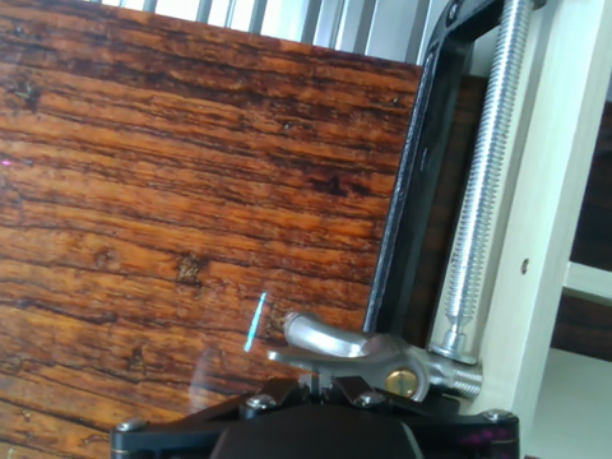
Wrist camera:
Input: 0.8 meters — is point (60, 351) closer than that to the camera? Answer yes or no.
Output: Yes.
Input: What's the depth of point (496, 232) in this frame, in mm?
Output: 313 millimeters.
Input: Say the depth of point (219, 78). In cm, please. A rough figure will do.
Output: 43 centimeters.
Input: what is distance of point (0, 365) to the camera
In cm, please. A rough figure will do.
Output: 44 centimeters.
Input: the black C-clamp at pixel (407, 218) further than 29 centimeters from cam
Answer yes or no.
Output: Yes.
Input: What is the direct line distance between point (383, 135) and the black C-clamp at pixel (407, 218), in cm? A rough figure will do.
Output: 7 centimeters.
